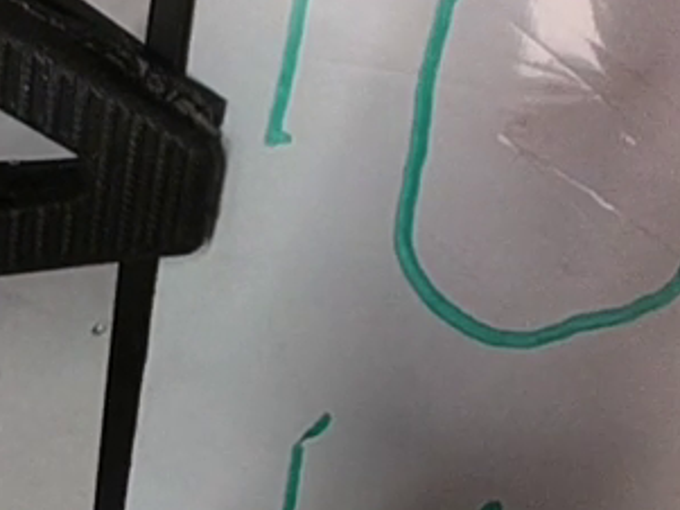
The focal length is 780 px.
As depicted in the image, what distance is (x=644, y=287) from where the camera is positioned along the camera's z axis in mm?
76

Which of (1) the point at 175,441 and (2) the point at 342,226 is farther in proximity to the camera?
(1) the point at 175,441

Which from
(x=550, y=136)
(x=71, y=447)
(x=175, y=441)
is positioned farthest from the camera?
(x=71, y=447)

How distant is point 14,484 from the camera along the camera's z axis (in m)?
0.186

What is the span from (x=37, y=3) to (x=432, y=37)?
0.154 ft

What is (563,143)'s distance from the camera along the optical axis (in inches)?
2.94

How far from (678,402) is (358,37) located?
0.167ft

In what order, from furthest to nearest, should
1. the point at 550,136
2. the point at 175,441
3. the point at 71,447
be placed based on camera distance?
1. the point at 71,447
2. the point at 175,441
3. the point at 550,136

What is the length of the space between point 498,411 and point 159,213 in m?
0.045

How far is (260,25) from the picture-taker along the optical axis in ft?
0.273

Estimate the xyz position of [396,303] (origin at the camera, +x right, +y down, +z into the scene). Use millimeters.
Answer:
(6, 5, 87)

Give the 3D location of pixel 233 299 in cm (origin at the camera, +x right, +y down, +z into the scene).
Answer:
(-1.3, 0.5, 9.6)

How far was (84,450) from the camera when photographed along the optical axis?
0.192 meters

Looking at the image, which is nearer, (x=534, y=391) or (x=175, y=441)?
(x=534, y=391)

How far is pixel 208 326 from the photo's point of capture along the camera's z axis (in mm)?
99

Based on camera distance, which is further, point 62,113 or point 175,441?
point 175,441

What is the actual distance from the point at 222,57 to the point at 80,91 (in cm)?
1.7

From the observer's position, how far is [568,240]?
78mm

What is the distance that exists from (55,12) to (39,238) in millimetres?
28

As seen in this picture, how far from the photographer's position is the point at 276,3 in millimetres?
82

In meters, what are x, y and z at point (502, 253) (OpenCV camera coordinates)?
(0.017, 0.000, 0.081)

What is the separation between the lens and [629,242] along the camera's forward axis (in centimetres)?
7.5

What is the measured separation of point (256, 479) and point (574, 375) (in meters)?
0.047
